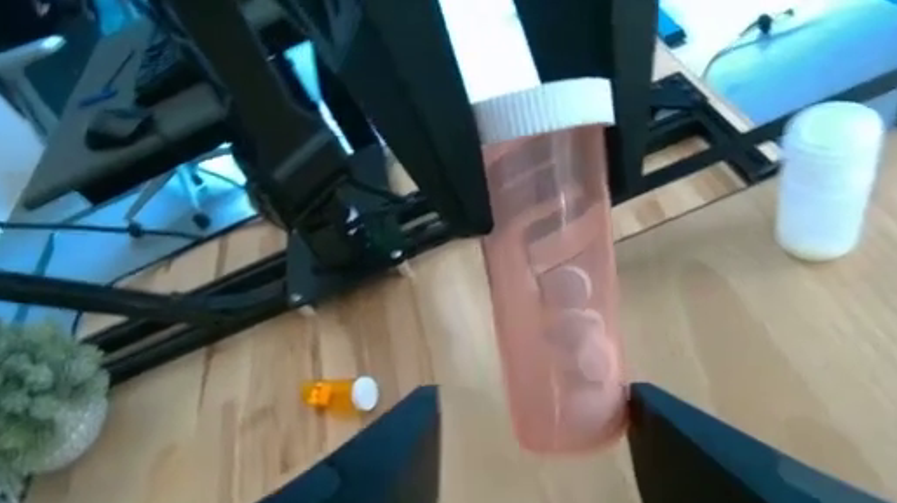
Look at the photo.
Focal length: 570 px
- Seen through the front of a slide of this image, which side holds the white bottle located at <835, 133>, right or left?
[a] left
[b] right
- b
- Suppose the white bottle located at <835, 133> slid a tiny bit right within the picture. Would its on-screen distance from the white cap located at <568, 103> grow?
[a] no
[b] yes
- b
